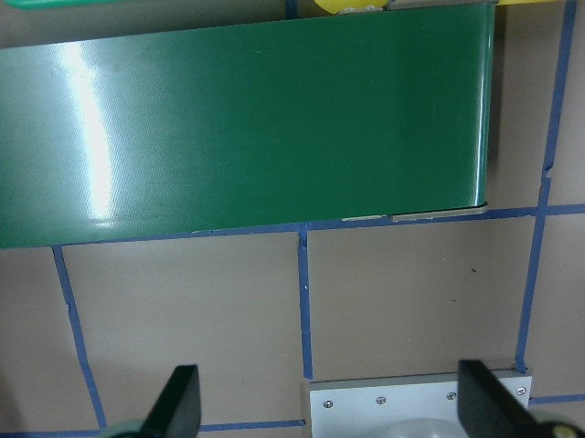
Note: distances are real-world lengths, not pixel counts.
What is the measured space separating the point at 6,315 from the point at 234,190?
0.308 meters

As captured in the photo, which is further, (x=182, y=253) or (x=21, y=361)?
(x=21, y=361)

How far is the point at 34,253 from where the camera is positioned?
42.4 cm

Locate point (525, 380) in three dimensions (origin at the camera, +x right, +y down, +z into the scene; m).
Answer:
(0.265, 0.186, 0.486)

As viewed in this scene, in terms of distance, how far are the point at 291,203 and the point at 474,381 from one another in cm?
22.6

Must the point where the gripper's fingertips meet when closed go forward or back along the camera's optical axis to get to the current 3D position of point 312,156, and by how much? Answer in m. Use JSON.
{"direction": "forward", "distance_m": 0.168}

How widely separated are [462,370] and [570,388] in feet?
1.552

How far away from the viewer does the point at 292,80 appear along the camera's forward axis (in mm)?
310

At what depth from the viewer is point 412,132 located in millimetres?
324

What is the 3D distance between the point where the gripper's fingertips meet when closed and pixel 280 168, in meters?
0.198

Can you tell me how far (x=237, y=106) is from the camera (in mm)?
315

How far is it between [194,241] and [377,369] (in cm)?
25.1

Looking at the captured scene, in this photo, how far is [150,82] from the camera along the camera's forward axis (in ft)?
1.015

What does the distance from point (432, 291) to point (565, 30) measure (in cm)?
26.9

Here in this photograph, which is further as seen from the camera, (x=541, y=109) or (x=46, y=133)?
(x=541, y=109)

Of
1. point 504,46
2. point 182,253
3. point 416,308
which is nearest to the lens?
point 504,46

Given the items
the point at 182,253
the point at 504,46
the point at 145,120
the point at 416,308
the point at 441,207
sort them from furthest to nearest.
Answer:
the point at 416,308 > the point at 182,253 > the point at 504,46 > the point at 441,207 > the point at 145,120

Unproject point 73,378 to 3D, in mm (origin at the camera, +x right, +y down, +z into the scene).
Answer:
(-249, 180, 478)

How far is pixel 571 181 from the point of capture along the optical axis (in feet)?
1.349

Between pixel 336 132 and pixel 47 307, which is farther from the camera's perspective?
pixel 47 307

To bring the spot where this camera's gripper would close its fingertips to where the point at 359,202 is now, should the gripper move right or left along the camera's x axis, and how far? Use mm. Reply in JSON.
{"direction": "right", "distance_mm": 41}

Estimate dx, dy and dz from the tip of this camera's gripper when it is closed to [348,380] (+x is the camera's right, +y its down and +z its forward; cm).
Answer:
(5.0, 12.7, 32.7)

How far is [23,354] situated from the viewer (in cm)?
46.6

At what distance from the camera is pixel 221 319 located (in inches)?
17.95

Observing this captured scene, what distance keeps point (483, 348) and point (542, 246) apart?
131mm

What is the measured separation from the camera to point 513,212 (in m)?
0.421

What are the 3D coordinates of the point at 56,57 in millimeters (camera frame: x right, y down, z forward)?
(-170, -115, 302)
